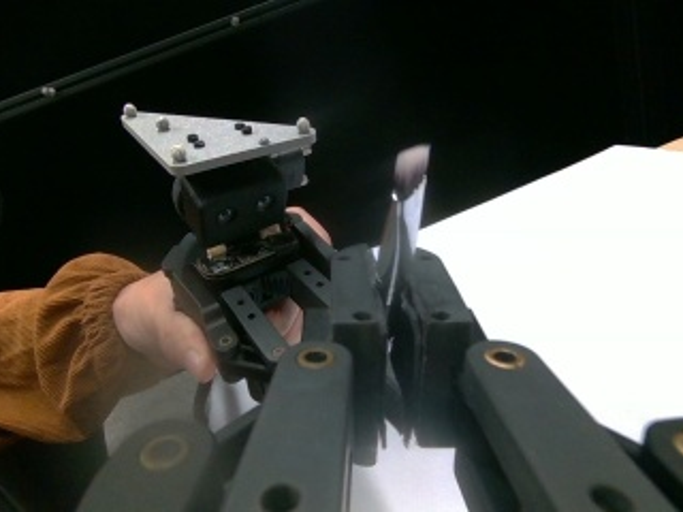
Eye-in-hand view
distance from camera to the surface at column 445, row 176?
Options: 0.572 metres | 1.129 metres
1.129 metres
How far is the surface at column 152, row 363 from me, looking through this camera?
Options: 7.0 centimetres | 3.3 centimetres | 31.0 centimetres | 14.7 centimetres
31.0 centimetres
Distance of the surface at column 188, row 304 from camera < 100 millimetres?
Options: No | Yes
No
